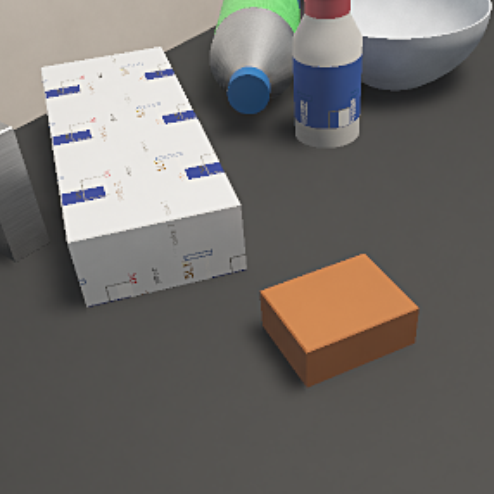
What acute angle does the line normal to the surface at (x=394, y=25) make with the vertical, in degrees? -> 48
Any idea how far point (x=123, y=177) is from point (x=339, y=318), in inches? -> 6
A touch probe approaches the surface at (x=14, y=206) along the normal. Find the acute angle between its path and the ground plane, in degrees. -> 0
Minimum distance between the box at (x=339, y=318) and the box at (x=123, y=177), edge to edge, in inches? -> 2
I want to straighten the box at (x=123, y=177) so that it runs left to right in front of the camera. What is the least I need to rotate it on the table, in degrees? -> 74
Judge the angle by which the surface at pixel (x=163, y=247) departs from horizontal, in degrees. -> 90
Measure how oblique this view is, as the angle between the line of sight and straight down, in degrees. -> 53
